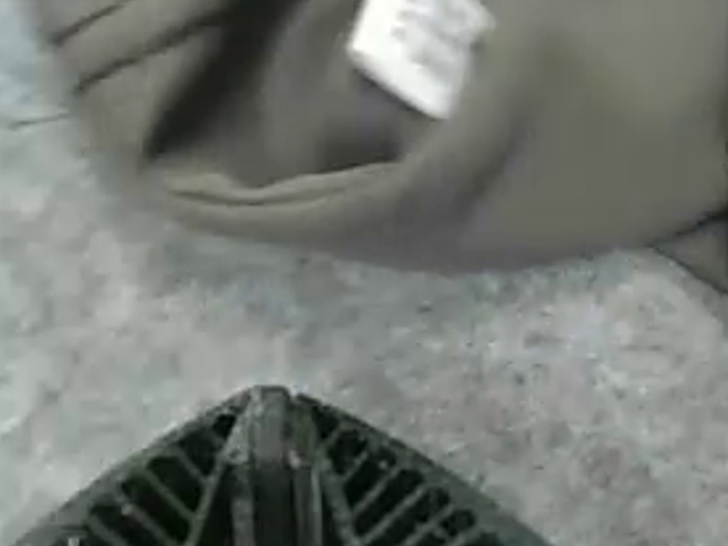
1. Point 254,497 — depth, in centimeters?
12
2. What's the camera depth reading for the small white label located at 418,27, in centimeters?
12
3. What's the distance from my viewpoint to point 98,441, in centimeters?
14
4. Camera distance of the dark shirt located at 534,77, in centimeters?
13
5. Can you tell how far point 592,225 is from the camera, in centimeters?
14
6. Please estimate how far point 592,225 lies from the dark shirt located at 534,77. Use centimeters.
2
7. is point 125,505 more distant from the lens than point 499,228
no
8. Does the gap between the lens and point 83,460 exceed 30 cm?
no
